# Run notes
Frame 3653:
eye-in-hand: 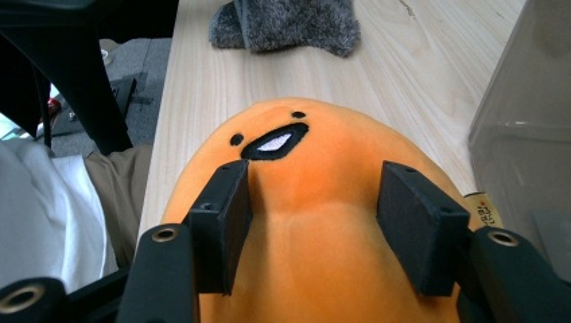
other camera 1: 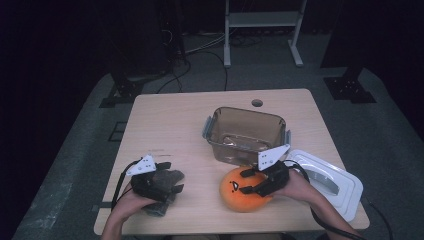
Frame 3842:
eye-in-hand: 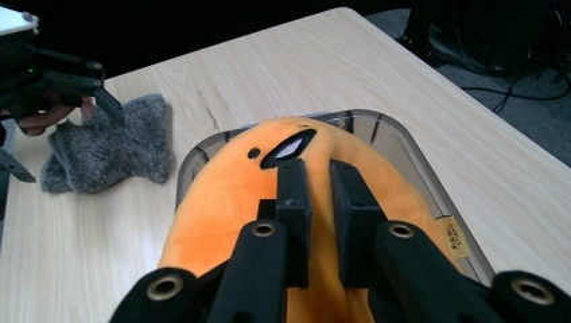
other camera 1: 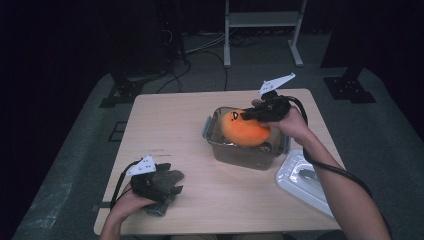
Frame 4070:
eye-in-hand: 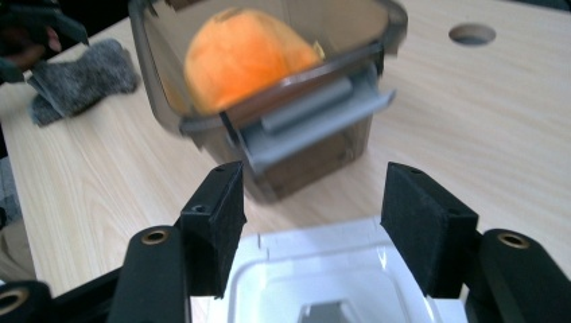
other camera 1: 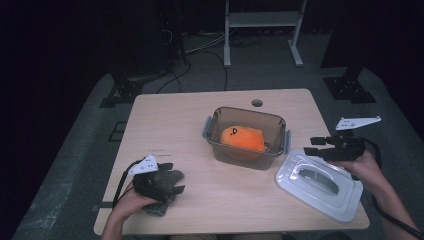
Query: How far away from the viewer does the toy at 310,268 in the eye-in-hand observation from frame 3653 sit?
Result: 81 millimetres
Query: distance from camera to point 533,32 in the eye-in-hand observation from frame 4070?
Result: 330 millimetres
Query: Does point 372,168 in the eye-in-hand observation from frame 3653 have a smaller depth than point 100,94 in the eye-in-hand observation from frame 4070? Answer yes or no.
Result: Yes
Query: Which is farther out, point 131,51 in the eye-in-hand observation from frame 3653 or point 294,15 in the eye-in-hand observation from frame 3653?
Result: Point 131,51 in the eye-in-hand observation from frame 3653
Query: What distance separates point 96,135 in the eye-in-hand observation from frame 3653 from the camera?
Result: 480 millimetres
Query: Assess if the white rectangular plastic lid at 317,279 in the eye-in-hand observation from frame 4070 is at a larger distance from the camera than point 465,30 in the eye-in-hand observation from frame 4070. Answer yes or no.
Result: No
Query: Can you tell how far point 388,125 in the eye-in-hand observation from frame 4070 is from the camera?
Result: 291 millimetres
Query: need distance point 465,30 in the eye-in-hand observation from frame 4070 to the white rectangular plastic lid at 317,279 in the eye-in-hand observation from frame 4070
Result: 350 millimetres
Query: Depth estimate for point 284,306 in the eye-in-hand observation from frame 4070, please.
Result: 211 millimetres
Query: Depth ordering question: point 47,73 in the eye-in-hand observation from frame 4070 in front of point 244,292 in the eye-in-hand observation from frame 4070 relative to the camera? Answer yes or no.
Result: No
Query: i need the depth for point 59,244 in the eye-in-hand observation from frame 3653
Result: 260 millimetres
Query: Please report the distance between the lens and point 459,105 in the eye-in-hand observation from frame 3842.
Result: 401 millimetres
